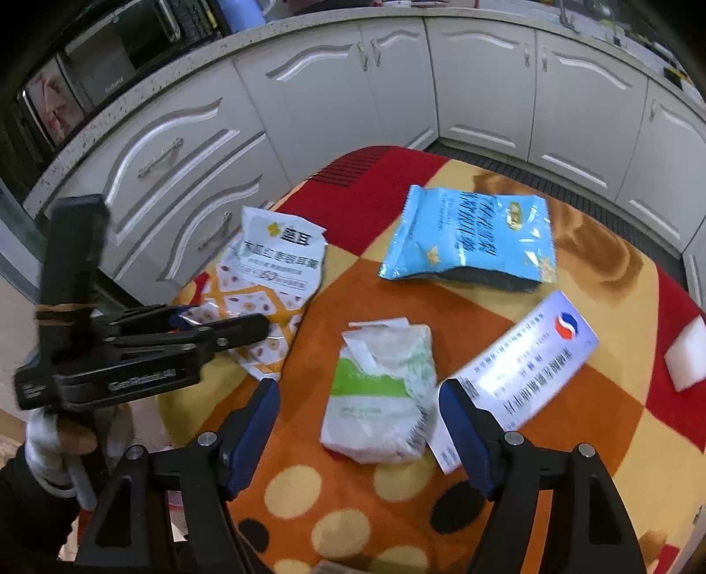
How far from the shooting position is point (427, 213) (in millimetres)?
167

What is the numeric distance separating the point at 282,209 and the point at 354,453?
0.251 metres

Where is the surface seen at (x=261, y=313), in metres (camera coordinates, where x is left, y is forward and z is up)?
(0.062, 0.173, 0.000)

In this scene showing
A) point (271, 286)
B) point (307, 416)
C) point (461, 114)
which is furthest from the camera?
point (461, 114)

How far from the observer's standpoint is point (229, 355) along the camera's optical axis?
0.196 meters

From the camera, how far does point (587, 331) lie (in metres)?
0.119

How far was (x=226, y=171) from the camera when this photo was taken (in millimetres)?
482

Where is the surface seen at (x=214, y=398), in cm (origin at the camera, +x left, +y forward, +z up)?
(10.6, 17.9, -6.4)

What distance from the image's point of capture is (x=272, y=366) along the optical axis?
0.171 m

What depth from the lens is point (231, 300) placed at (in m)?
0.170

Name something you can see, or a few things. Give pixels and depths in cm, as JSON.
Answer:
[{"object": "flat white carton", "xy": [525, 362], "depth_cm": 12.4}, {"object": "glossy blue pouch", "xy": [468, 234], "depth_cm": 14.8}, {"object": "crumpled white-and-green wrapper", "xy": [380, 389], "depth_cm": 13.0}]

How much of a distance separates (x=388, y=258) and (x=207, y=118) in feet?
1.674

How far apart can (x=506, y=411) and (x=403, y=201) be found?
0.647 feet

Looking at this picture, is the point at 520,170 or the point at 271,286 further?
the point at 520,170

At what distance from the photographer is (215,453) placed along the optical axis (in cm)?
6.7

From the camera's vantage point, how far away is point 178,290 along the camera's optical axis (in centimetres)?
52.9

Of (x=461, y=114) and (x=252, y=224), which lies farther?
(x=461, y=114)

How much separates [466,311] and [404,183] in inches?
6.13
